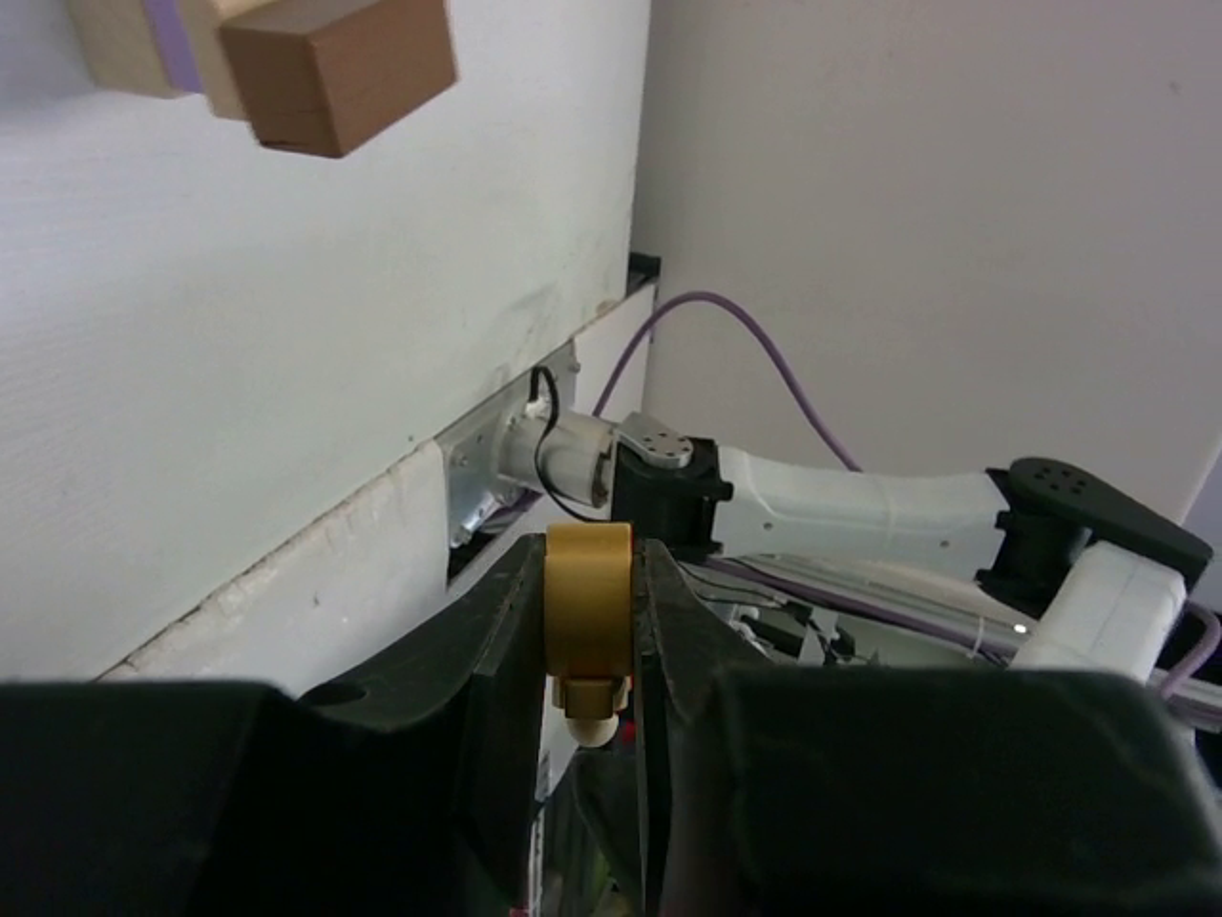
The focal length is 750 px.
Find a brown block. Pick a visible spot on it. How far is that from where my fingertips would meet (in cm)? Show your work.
Where the fingertips would meet: at (586, 550), depth ≈ 14.9 cm
Brown block: at (329, 71), depth ≈ 17.4 cm
Ahead = object depth − fingertip depth = 17.4 − 14.9 = 2.5 cm
Right of the fingertips ≈ -6.2 cm
Down from the fingertips ≈ -11.0 cm
Straight-line distance = √(ahead² + right² + down²) = √(2.5² + (-6.2)² + (-11.0)²) = 12.9 cm
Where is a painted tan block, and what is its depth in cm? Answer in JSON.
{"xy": [117, 33], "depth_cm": 21.2}
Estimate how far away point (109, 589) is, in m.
0.27
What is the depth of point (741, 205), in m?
0.68
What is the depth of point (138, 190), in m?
0.24
